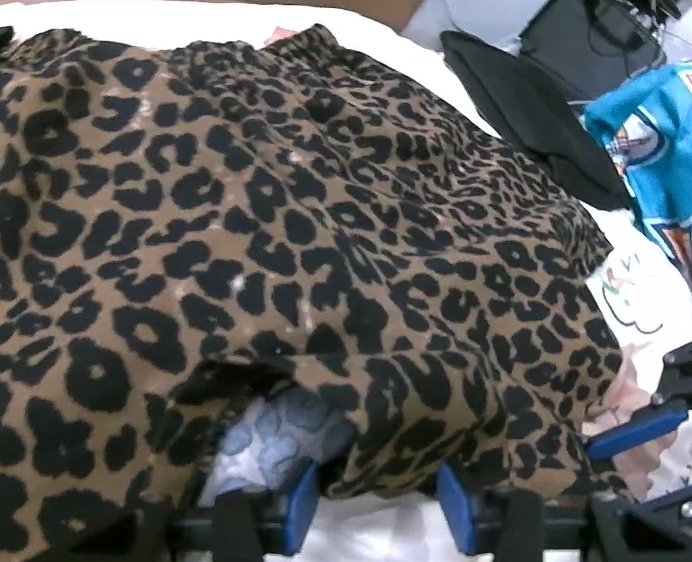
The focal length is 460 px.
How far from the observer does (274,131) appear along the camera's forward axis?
0.252 m

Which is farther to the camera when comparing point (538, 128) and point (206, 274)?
point (538, 128)

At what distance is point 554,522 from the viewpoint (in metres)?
0.078

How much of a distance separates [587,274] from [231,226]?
0.293 meters

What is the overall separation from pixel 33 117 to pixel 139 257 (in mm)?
92

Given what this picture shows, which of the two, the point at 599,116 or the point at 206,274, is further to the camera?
the point at 599,116

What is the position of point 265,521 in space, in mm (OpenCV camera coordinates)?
(-19, 52, 88)

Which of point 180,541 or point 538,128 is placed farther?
point 538,128

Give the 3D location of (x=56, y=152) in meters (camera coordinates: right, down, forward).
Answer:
(-0.129, -0.062, 0.166)

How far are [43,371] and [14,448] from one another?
2.6cm

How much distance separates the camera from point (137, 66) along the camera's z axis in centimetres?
19.4

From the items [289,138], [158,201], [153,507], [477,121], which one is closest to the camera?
[153,507]

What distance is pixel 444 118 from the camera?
35.8 centimetres

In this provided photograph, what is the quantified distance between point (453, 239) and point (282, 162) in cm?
11.2

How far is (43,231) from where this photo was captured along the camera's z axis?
15.7 centimetres

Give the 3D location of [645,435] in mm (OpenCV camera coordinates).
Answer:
(173, 84, 206)

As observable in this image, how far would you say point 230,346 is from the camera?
143mm

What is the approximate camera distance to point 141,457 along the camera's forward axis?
0.123 meters

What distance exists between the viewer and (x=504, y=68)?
50.5 centimetres

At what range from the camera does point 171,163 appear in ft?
0.596

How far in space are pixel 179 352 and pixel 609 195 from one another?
48.5 cm

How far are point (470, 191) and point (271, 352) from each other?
222 mm

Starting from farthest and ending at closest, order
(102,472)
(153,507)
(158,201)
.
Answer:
1. (158,201)
2. (102,472)
3. (153,507)
